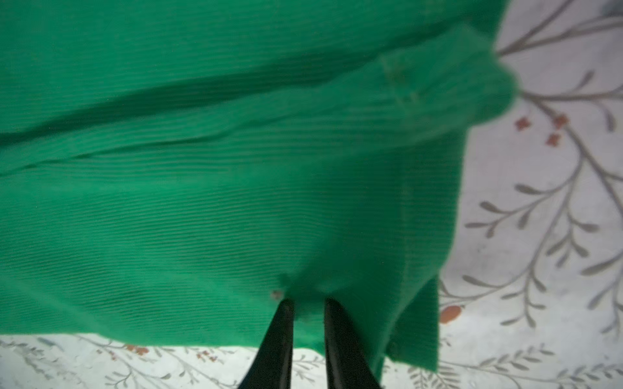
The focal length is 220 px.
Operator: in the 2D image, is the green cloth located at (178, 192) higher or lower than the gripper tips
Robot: higher
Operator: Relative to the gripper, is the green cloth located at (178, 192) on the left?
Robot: yes
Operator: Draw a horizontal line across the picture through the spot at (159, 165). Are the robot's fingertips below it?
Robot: yes
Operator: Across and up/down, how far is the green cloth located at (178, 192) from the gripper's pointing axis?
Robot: left 47 mm and up 50 mm
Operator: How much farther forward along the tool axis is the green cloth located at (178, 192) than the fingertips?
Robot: 10 mm
